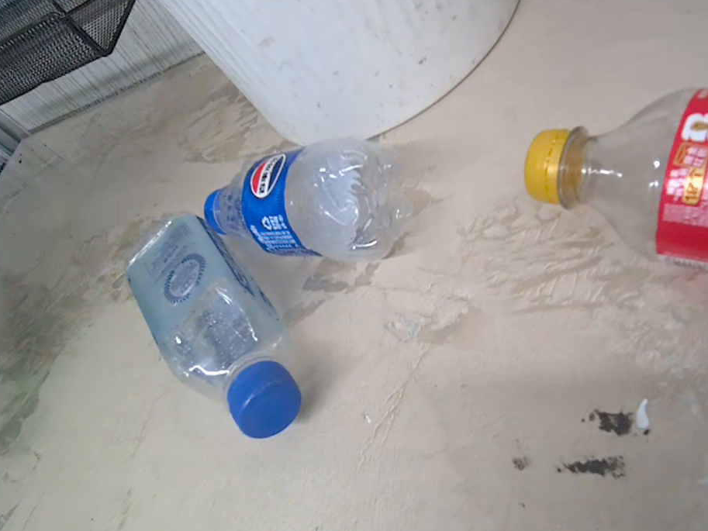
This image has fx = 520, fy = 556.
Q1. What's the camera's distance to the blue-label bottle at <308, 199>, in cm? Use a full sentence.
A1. The distance from the camera to the blue-label bottle at <308, 199> comes out to 26.0cm.

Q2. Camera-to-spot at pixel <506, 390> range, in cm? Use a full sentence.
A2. The distance from the camera to the spot at pixel <506, 390> comes out to 22.1cm.

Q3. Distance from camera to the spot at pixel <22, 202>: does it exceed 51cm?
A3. yes

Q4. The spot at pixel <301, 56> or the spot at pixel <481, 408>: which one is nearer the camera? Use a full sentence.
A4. Comparing how far the spot at pixel <301, 56> and the spot at pixel <481, 408> are from the camera, the nearer is the spot at pixel <481, 408>.

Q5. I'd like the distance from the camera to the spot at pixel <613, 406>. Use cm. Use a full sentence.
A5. The estimated depth of the spot at pixel <613, 406> from the camera is 19.4cm.

